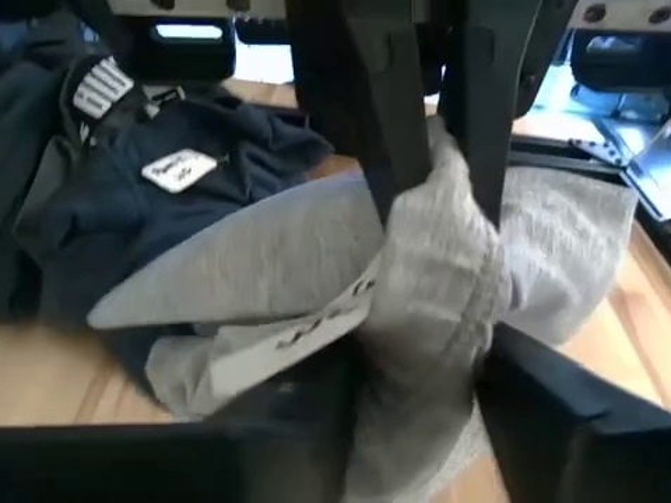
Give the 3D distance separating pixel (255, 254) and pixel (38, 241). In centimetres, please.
25.2 centimetres.
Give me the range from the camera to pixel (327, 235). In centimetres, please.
11.6 centimetres.
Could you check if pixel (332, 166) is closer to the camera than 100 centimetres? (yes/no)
Yes.
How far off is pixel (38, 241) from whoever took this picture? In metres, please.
0.311 metres.
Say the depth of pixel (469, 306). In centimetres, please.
8.5 centimetres.
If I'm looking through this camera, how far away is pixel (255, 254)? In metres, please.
0.126 metres.
